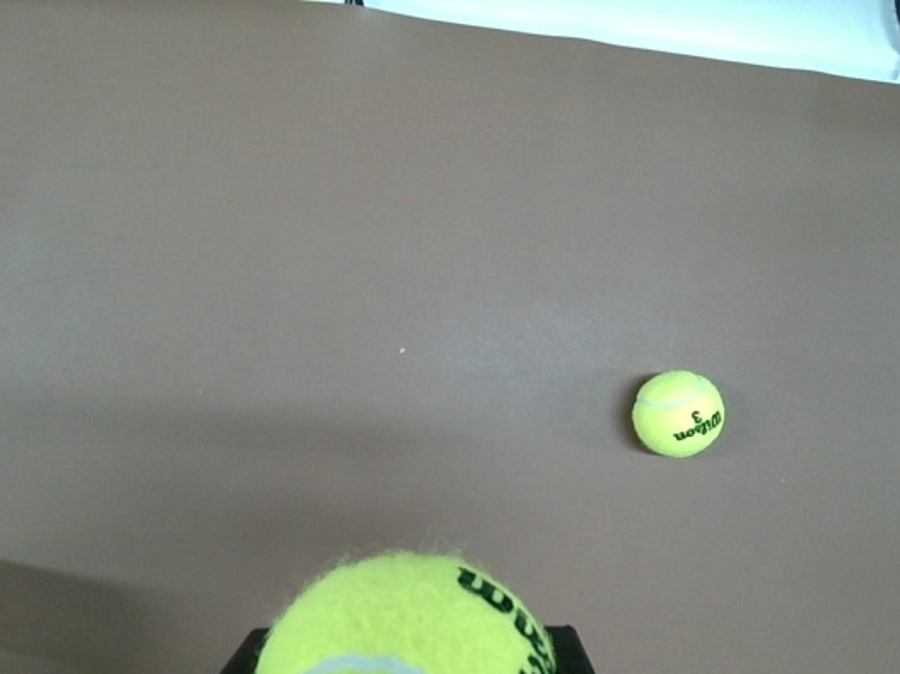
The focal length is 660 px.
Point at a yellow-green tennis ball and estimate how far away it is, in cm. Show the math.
Position in the image: (678, 413)
Edge pixels: (635, 400), (722, 426)
Size in pixels = √((722 − 635)² + (426 − 400)²) = 91 px
True size ≈ 6.7 cm
Depth = focal length × true size / size in pixels = 660 × 6.7 / 91 = 48.6 cm
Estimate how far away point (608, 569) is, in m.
0.55
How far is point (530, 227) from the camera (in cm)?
54.8
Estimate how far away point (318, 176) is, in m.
0.54
